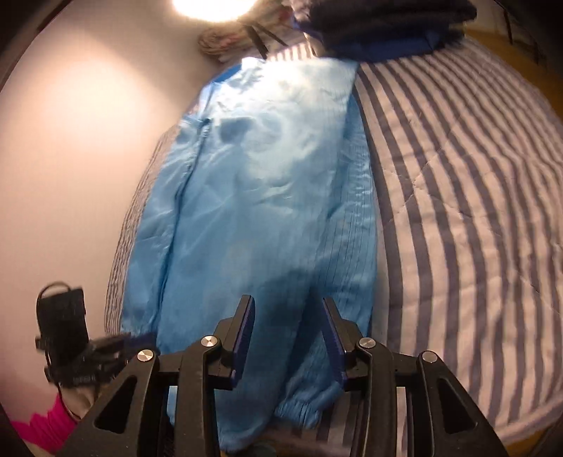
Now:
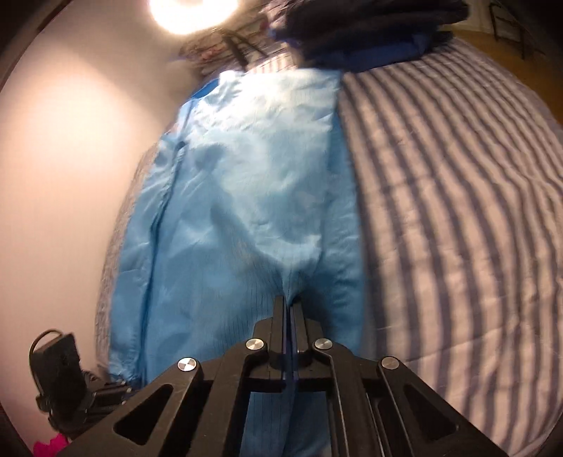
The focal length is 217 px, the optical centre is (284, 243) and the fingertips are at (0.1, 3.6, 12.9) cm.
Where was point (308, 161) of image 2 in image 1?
[327, 135]
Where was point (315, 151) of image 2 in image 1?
[333, 127]
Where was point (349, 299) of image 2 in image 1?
[365, 244]
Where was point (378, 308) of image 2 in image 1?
[391, 253]
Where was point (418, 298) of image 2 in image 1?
[425, 245]
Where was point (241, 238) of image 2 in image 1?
[262, 200]
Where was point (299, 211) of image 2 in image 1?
[317, 174]
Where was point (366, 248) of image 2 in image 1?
[379, 203]
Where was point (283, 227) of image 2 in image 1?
[302, 188]
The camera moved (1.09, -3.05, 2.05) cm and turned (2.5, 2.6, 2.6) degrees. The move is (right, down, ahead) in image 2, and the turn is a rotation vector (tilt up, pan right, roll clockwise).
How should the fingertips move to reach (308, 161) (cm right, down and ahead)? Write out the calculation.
Same point in image 1: (327, 135)
Lens distortion: too large to triangulate
Depth by eye ≈ 18.1 cm
Right of the camera ≈ 2.1 cm
Down from the camera ≈ -7.2 cm
Offset = (right, down, depth) - fingertips = (2.1, -7.2, 18.1) - (0.1, 3.6, 12.9) = (2.0, -10.8, 5.2) cm
If I closed now, would that point be between the fingertips? no
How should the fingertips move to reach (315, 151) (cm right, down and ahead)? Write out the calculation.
Same point in image 1: (333, 127)
Lens distortion: too large to triangulate
Depth by eye ≈ 18.3 cm
Right of the camera ≈ 2.8 cm
Down from the camera ≈ -8.4 cm
Offset = (right, down, depth) - fingertips = (2.8, -8.4, 18.3) - (0.1, 3.6, 12.9) = (2.7, -12.0, 5.4) cm
If I closed now, would that point be between the fingertips? no
